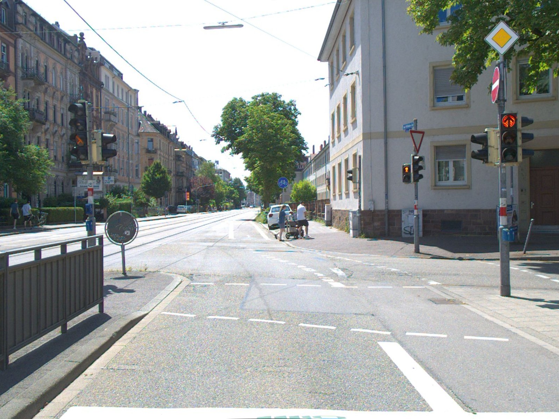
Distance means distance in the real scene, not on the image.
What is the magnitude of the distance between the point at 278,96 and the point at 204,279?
5391 cm

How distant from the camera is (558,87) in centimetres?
2064

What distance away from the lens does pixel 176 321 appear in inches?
297

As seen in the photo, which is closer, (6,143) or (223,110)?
(6,143)

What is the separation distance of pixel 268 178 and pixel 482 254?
118 feet

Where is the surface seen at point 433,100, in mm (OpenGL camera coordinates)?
(6115, 4148, -22486)

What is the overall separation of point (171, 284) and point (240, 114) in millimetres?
53689

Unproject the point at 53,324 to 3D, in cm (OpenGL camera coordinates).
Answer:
(-233, -113, -581)

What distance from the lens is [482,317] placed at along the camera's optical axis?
802 centimetres

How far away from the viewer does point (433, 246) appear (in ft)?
64.3

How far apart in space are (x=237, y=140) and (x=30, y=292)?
53.6 m

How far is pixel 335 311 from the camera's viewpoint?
334 inches

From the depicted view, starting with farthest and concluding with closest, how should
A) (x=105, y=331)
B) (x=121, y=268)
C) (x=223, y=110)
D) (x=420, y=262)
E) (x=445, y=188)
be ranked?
(x=223, y=110) → (x=445, y=188) → (x=420, y=262) → (x=121, y=268) → (x=105, y=331)

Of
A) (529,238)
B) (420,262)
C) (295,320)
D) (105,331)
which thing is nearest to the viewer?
(105,331)

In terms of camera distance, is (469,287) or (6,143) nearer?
(469,287)

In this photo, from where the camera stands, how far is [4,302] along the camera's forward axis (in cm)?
470

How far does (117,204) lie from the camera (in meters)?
58.5

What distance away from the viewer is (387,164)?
23005 mm

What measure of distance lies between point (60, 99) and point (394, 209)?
48.2 metres

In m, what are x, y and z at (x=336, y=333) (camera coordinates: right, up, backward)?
(0.70, -1.47, -6.99)

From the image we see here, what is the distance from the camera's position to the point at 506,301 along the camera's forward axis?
30.6 ft

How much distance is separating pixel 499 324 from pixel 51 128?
189 ft

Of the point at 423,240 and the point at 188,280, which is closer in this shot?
the point at 188,280
